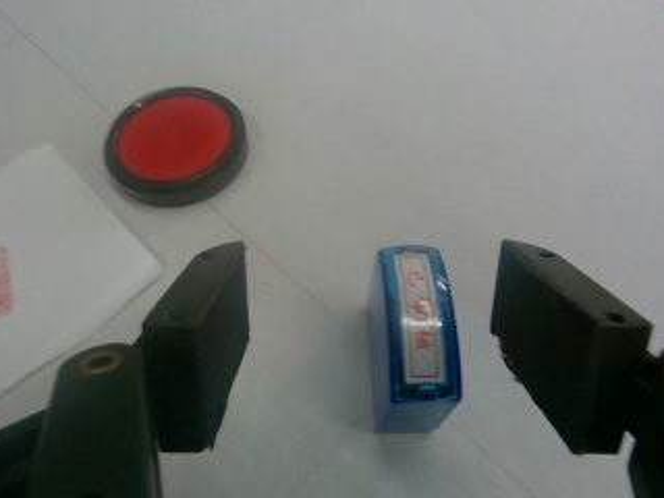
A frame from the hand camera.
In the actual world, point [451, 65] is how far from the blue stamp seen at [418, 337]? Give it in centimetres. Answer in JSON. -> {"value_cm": 19.5}
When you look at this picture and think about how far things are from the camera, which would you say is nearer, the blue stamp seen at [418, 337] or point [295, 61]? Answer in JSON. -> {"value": "blue stamp seen at [418, 337]"}
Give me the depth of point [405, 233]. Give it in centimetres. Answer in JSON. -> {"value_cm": 20.4}
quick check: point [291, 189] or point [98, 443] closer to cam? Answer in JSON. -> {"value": "point [98, 443]"}
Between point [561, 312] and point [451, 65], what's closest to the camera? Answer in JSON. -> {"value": "point [561, 312]"}
